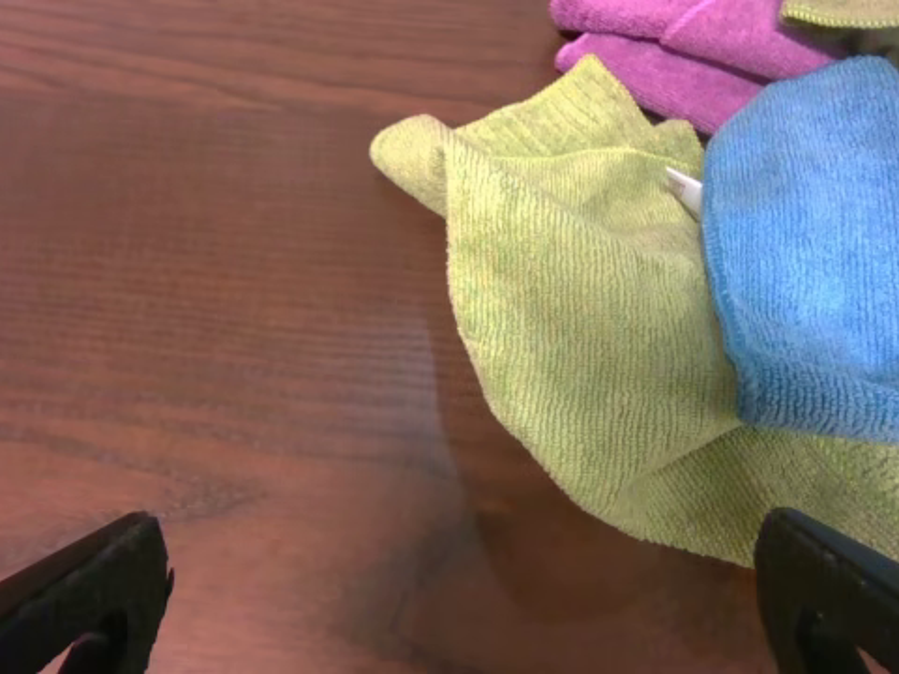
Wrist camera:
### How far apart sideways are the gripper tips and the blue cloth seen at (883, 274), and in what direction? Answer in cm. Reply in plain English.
To be in line with the blue cloth seen at (883, 274), the fingertips should slide 12.9 centimetres right.

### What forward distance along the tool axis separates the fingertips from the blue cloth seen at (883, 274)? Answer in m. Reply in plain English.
Measured along the approach axis, the fingertips are short of the blue cloth seen at (883, 274) by 0.102 metres.

